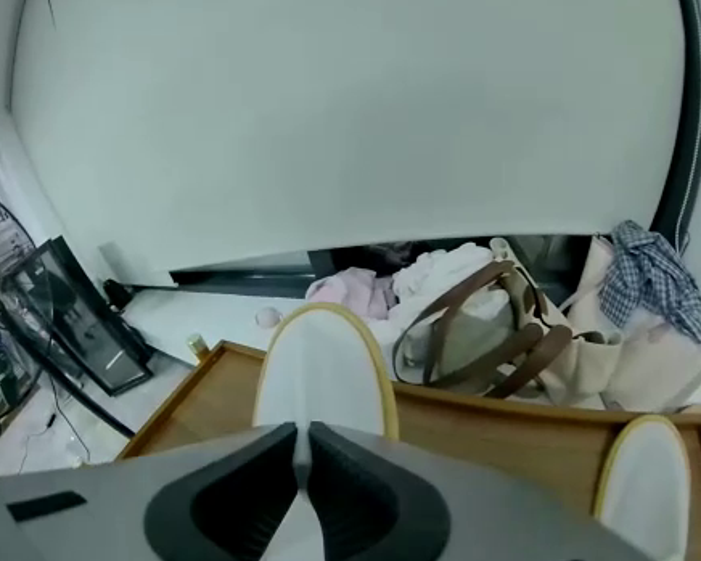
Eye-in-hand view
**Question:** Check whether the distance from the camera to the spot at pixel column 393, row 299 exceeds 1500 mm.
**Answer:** no

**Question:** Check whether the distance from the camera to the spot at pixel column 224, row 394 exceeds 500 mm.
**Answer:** no

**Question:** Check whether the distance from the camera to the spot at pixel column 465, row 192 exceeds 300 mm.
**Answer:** yes

